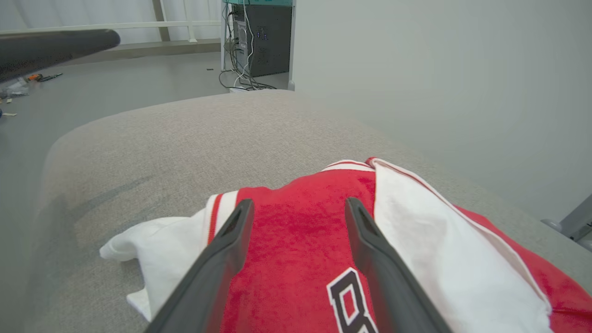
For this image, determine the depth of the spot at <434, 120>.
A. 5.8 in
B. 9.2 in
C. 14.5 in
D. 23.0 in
D
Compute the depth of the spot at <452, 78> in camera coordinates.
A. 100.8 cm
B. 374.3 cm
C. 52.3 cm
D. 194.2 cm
C
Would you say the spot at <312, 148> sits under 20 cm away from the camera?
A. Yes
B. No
B
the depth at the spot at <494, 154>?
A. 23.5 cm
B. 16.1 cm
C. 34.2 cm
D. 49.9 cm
D
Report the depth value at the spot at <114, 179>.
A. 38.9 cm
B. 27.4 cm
B
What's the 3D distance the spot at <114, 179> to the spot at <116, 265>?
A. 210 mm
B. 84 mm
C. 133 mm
C
